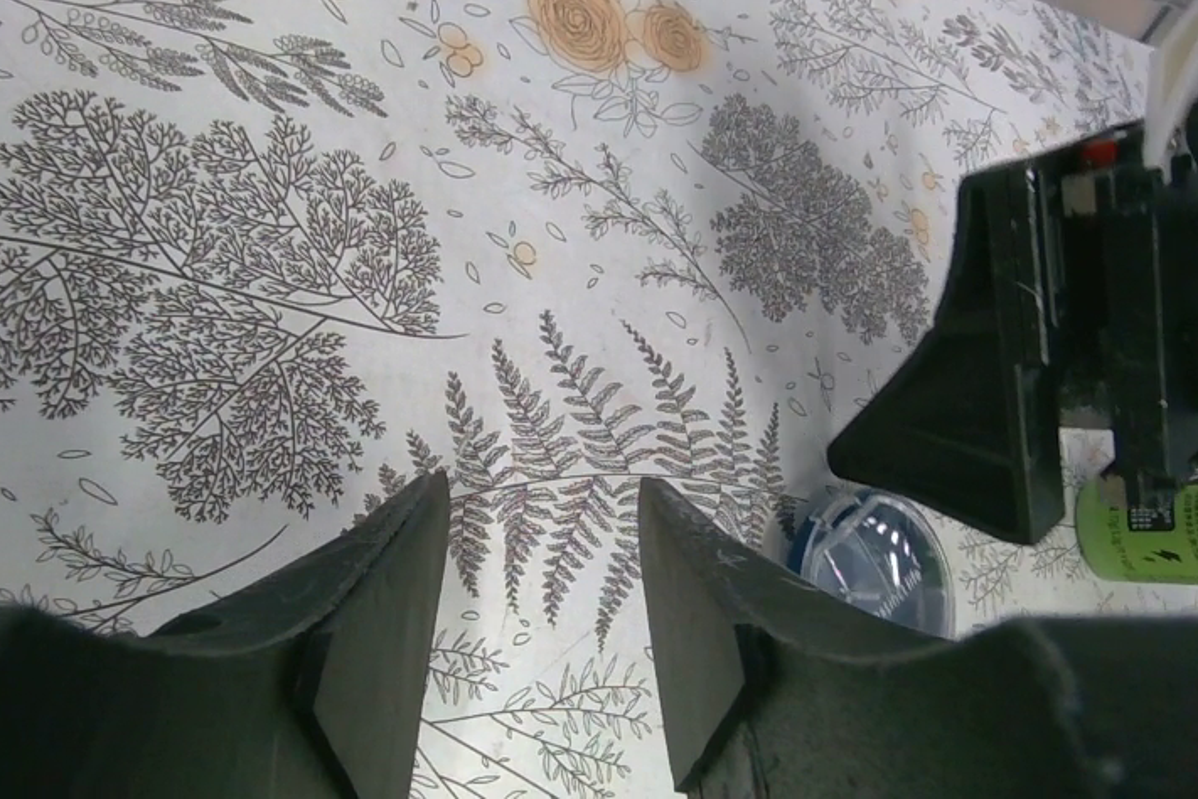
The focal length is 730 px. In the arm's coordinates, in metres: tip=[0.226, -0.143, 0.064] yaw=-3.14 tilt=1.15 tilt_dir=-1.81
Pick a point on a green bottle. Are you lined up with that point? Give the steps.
Green bottle: pixel (1195, 541)
Going straight down, the gripper lands at: (445, 510)
Gap right in the image ≈ 0.313 m
Gap up in the image ≈ -0.004 m
Image right, in the arm's axes = (cos(yaw), sin(yaw)) = (cos(-3.14), sin(-3.14)) = (-1.000, -0.002)
Image up, in the arm's axes = (-sin(yaw), cos(yaw)) = (0.002, -1.000)
Move = gap right × image right + gap up × image up = 0.313 × (-1.000, -0.002) + (-0.004) × (0.002, -1.000) = (-0.313, 0.003) m
Goal = tip + move = (0.226, -0.143) + (-0.313, 0.003) = (-0.087, -0.140) m
Length of the move = √((-0.313)² + 0.003²) = 0.313 m
Lined up (within 0.02 m)? 0.313 ≥ 0.02, so no
